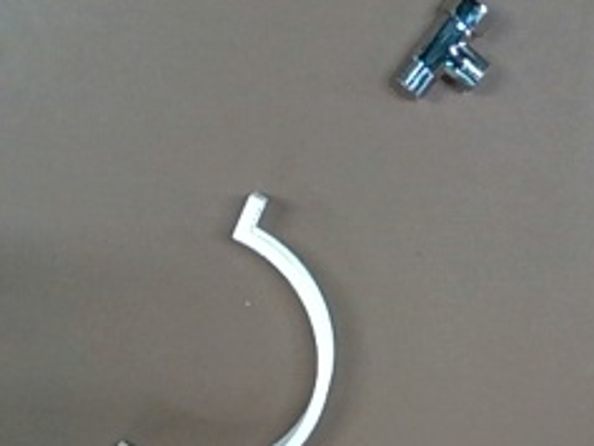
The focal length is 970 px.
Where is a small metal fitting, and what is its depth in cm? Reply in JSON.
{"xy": [444, 53], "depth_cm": 51.2}
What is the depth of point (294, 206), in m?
0.540
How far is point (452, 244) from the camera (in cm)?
54.2
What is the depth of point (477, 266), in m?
0.544
